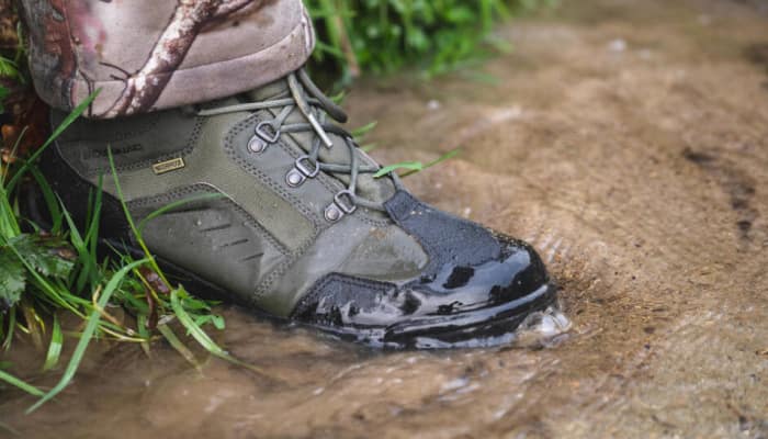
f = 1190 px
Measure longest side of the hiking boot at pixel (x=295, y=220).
It measures roughly 281 millimeters.

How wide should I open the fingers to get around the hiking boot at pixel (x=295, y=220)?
Somewhere near 115 millimeters.

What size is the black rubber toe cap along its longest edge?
I'd put the black rubber toe cap at 135 millimeters.

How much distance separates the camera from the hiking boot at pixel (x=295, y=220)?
Around 643 millimeters.

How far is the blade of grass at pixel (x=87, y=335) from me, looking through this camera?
The camera is 605 millimeters from the blade of grass at pixel (x=87, y=335).

